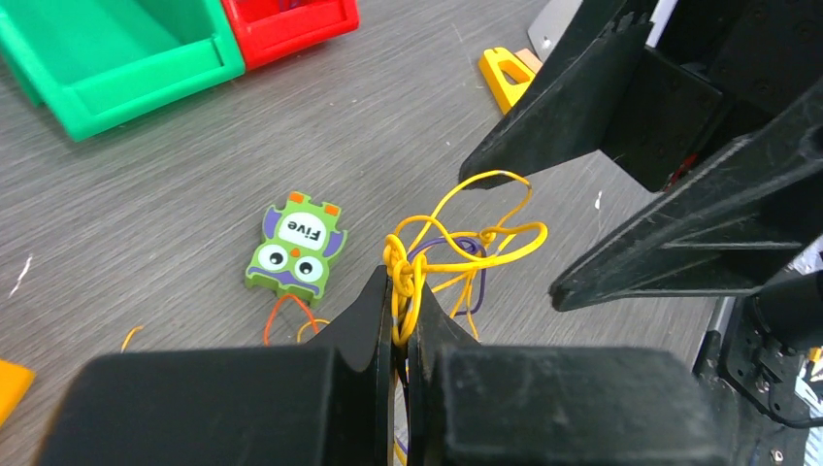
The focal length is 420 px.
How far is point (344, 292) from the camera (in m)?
0.285
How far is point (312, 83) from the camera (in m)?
0.361
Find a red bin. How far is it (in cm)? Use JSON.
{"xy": [279, 26], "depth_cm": 31.8}
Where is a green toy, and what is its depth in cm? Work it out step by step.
Location: (298, 251)
Endpoints: (262, 236), (334, 260)
Span in pixels = √((334 − 262)² + (260 − 236)²) = 76 px
Physical span ≈ 4.8 cm
Depth = focal length × physical span / span in pixels = 420 × 4.8 / 76 = 26.5 cm
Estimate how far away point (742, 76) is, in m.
0.139
